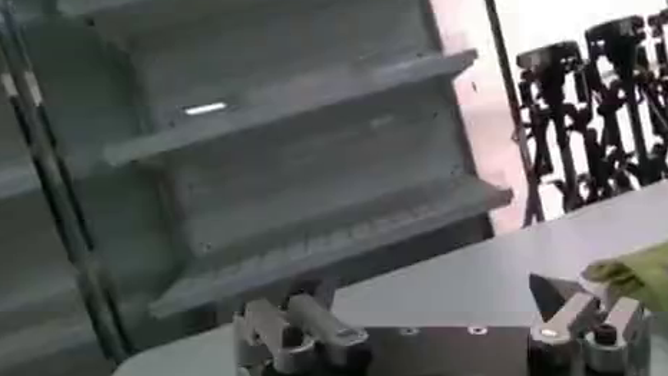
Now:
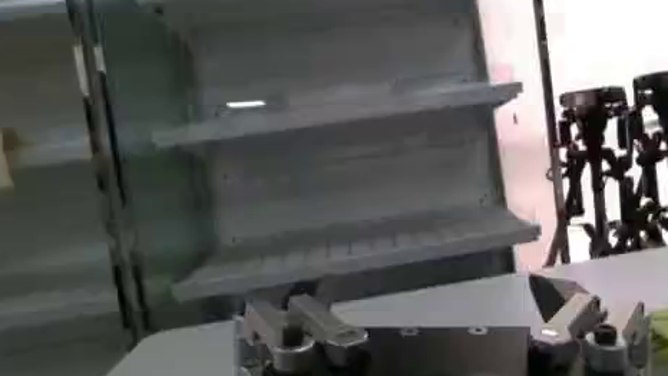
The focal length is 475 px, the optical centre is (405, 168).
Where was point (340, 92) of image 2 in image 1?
[295, 83]
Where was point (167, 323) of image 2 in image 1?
[148, 342]
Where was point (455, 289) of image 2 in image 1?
[434, 263]
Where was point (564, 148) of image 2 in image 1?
[526, 109]
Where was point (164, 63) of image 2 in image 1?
[105, 77]
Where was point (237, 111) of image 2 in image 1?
[193, 116]
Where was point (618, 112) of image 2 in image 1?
[574, 67]
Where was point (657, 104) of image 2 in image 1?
[610, 53]
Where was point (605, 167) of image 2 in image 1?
[568, 122]
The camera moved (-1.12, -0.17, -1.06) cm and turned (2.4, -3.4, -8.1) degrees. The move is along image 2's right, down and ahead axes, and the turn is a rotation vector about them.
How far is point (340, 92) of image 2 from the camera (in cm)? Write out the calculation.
In image 1: (295, 83)
Lens distortion: small
With the camera's turn undone = (295, 83) rotated by (-2.4, 3.4, 8.1) degrees = (336, 92)
Parallax in x = 336 - 340 = -4 px, too small to triangulate
Depth: about 149.3 cm
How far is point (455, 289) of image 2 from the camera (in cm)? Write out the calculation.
In image 1: (434, 263)
Lens distortion: small
With the camera's turn undone = (434, 263) rotated by (-2.4, 3.4, 8.1) degrees = (447, 290)
Parallax in x = 447 - 455 = -8 px, too small to triangulate
Depth: about 66.6 cm
